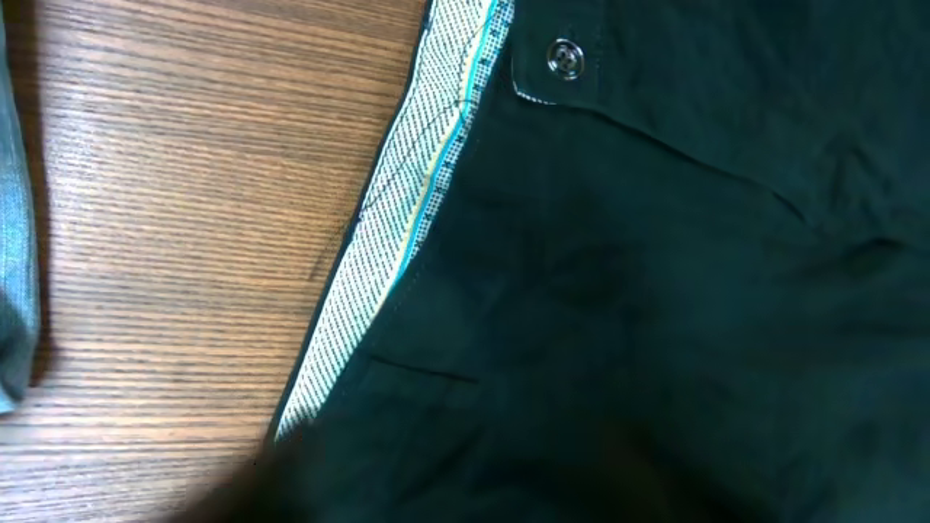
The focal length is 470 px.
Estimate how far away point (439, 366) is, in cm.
17.6
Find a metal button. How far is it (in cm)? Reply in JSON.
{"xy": [565, 58], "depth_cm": 17.1}
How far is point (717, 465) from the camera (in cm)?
23.6
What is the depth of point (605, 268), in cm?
19.0
